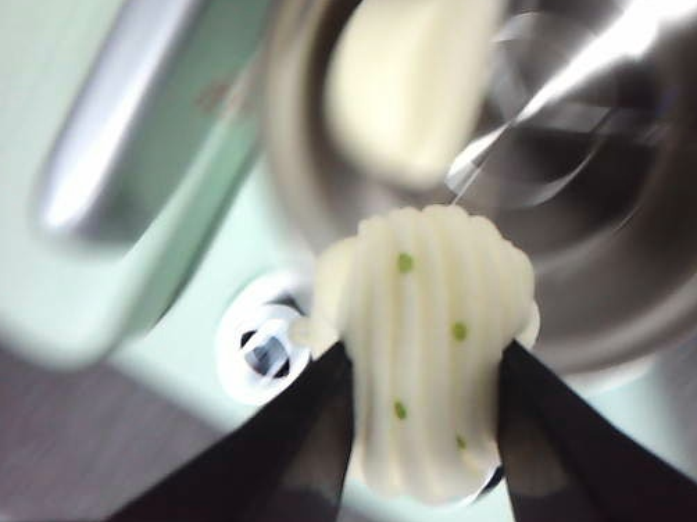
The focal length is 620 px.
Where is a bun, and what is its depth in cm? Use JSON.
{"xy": [424, 344], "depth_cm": 11.1}
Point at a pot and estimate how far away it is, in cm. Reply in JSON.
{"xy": [550, 124], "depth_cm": 22.3}
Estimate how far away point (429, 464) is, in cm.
11.1
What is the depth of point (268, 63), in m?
0.169
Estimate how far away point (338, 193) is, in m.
0.198
